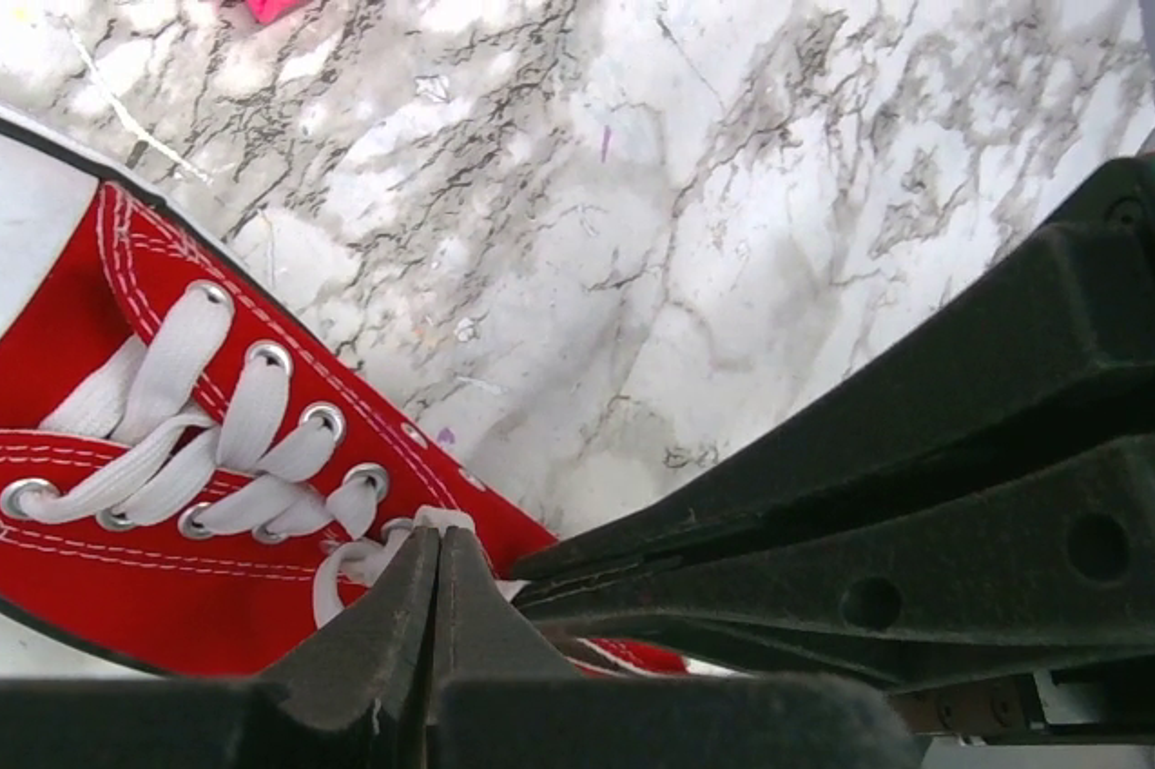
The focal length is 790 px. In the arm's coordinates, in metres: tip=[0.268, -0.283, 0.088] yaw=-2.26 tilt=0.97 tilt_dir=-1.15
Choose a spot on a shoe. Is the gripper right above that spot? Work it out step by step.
Shoe: at (6, 363)
Spot straight below the gripper: (300, 505)
Offset right in the image ≈ -0.069 m
Offset up in the image ≈ 0.034 m
Image right, in the arm's axes = (cos(yaw), sin(yaw)) = (cos(-2.26), sin(-2.26)) = (-0.636, -0.772)
Image up, in the arm's axes = (-sin(yaw), cos(yaw)) = (0.772, -0.636)
Move = offset right × image right + offset up × image up = -0.069 × (-0.636, -0.772) + 0.034 × (0.772, -0.636) = (0.070, 0.032) m
New position = tip + move = (0.268, -0.283) + (0.070, 0.032) = (0.338, -0.251) m
Length of the move = √(0.070² + 0.032²) = 0.077 m
Lined up (within 0.02 m)? 0.077 ≥ 0.02, so no
